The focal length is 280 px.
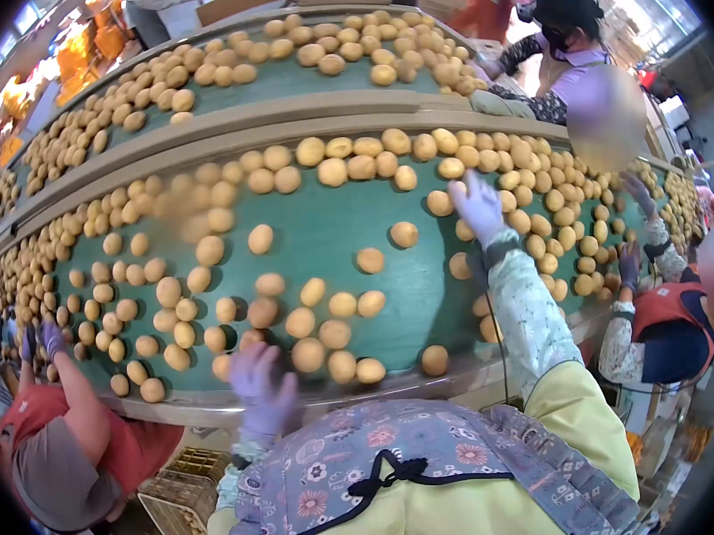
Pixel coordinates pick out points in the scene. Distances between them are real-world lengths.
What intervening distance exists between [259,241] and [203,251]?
116 mm

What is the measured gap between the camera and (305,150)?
523mm

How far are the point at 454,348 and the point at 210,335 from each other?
19.43 inches

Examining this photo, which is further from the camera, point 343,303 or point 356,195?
point 356,195

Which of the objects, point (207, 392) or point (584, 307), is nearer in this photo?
point (207, 392)

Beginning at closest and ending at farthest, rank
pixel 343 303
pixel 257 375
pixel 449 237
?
pixel 257 375 < pixel 343 303 < pixel 449 237

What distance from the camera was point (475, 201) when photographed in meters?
0.479

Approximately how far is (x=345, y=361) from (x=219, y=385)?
0.992ft

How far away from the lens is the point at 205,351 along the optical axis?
50.2 cm

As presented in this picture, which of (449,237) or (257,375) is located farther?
(449,237)

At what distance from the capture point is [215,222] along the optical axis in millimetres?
496

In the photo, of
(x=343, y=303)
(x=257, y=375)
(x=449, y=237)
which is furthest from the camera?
(x=449, y=237)

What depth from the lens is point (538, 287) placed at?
346 millimetres

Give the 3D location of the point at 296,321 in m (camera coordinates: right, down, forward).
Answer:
(-0.109, 0.098, 0.480)

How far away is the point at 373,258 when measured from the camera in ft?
1.643

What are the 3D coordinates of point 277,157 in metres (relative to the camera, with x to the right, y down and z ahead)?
(-0.162, -0.223, 0.512)

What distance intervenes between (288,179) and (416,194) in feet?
0.912

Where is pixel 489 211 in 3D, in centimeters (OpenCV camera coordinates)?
(25.2, -10.6, 47.1)

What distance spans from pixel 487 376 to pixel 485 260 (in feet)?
0.787

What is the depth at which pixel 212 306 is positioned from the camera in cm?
51.2

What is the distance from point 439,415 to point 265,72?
82.8cm

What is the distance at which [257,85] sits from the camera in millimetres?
577

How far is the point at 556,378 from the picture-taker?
0.233 metres
